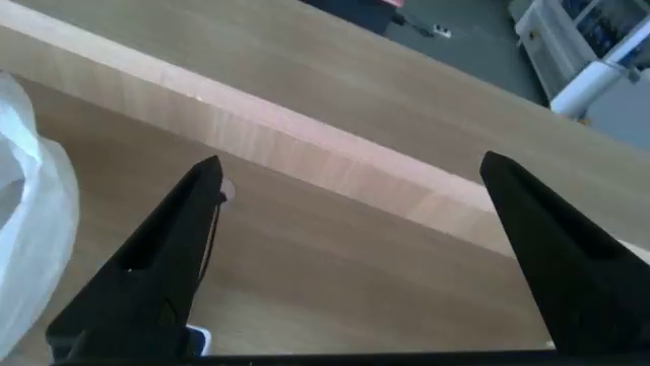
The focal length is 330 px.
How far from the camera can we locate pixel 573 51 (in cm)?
249.6

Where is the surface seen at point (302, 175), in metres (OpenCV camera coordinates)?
(-0.035, -0.016, 0.561)

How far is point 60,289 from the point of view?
0.376 metres

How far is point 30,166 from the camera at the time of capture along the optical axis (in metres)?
0.313

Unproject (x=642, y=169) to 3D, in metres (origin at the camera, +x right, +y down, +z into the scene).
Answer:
(0.368, -0.019, 0.379)

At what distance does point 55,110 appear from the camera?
493 mm

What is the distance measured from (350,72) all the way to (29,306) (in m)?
0.355

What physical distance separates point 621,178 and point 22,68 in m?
0.817

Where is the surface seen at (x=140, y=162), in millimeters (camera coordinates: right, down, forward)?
(-273, -35, 496)

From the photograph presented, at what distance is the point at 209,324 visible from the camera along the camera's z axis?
0.397 m

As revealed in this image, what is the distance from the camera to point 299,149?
524 millimetres

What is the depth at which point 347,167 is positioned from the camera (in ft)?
1.746

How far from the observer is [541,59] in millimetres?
2705

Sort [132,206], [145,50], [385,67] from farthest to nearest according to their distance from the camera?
[132,206]
[385,67]
[145,50]

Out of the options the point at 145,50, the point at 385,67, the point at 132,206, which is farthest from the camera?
the point at 132,206

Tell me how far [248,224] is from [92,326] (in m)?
0.431

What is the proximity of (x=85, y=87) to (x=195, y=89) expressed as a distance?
375mm

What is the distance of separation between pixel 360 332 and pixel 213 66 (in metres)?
0.371

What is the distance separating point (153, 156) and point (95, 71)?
0.474 feet

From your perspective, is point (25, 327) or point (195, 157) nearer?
point (25, 327)

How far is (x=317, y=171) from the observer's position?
1.815 ft

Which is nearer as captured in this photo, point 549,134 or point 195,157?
point 549,134

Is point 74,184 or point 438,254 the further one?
point 438,254
